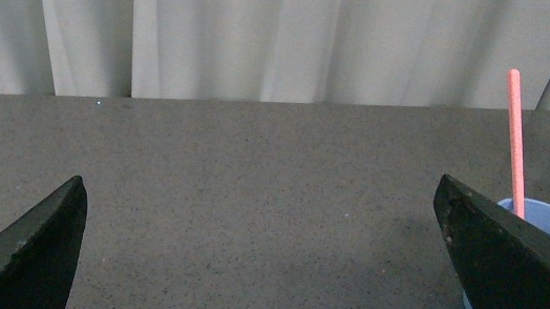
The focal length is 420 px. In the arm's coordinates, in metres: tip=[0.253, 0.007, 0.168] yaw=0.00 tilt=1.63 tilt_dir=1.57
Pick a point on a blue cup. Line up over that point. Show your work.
Blue cup: pixel (537, 211)
Where the gripper would land: below the image
Gap right in the image ≈ 0.262 m
Gap up in the image ≈ 0.185 m
Image right, in the arm's axes = (cos(yaw), sin(yaw)) = (cos(0.00), sin(0.00)) = (1.000, 0.000)
Image up, in the arm's axes = (-sin(yaw), cos(yaw)) = (0.000, 1.000)
Move = gap right × image right + gap up × image up = 0.262 × (1.000, 0.000) + 0.185 × (0.000, 1.000) = (0.262, 0.185) m
Target = tip + move = (0.253, 0.007) + (0.262, 0.185) = (0.515, 0.192) m
Length of the move = √(0.262² + 0.185²) = 0.321 m
Lined up already (within 0.02 m)? 0.321 ≥ 0.02, so no
